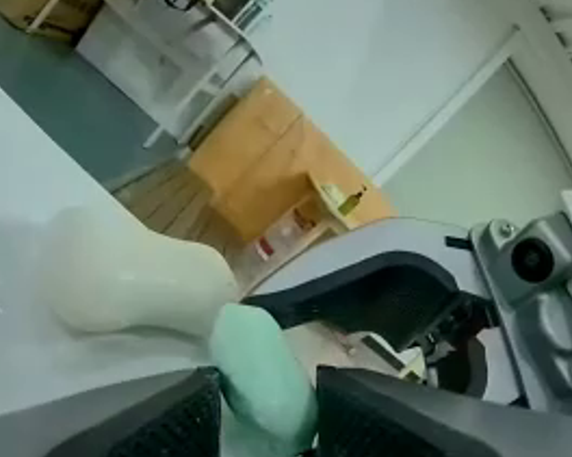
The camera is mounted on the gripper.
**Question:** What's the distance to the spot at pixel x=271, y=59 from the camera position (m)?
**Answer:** About 2.018 metres.

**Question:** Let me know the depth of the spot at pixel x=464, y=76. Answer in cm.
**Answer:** About 209.1 centimetres.

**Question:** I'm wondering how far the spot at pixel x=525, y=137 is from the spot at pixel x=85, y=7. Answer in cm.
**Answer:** About 338.3 centimetres.

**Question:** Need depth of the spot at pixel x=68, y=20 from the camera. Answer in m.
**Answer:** About 1.537 metres.

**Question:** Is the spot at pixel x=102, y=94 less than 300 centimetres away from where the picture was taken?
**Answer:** Yep.

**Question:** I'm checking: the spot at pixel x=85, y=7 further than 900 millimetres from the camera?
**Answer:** Yep.

